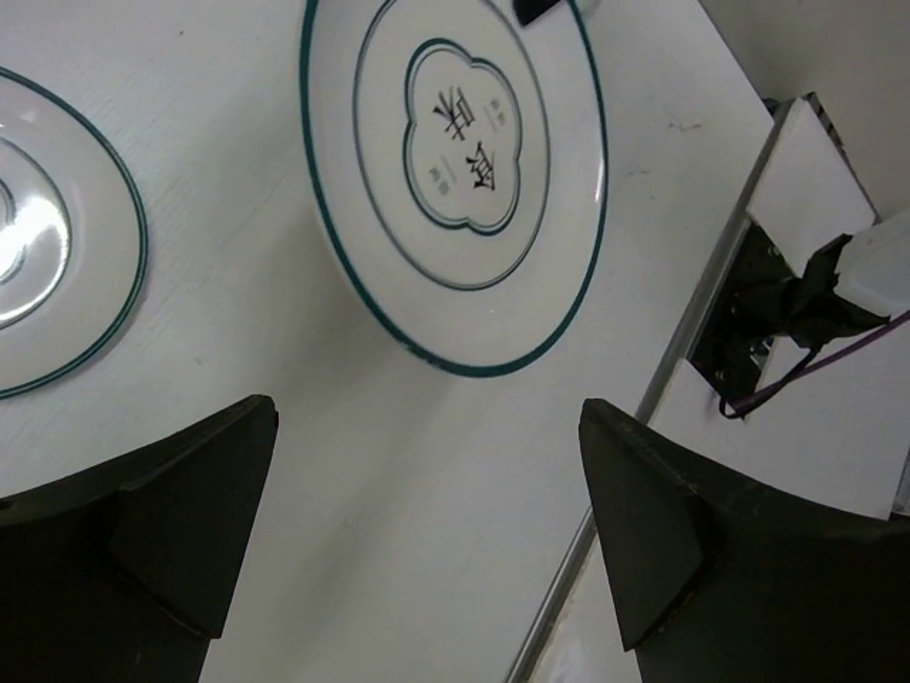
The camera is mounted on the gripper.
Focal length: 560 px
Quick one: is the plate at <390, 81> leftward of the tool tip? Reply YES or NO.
YES
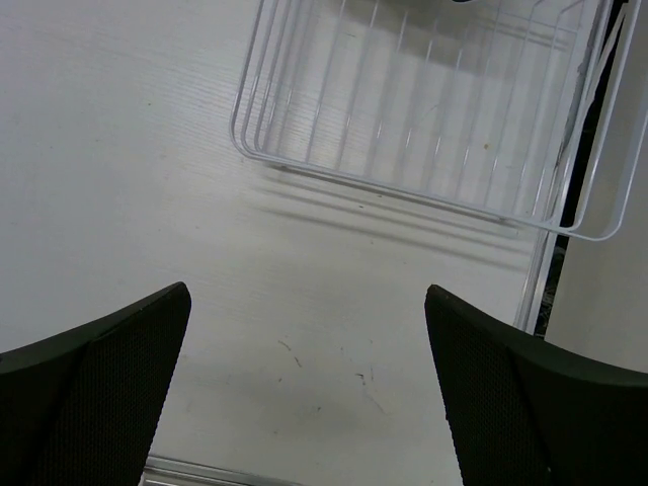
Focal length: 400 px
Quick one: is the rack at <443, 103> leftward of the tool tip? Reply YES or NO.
NO
